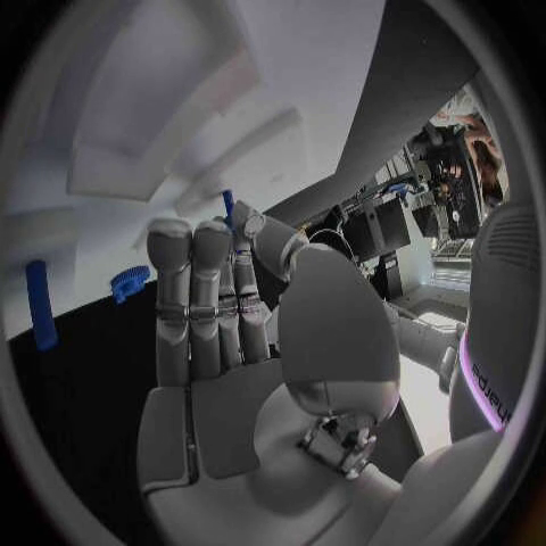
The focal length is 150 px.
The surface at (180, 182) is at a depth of 8.7 cm.
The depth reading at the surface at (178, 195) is 9.7 cm.
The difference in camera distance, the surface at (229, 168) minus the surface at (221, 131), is 3.2 cm.
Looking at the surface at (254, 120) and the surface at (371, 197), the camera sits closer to the surface at (254, 120).
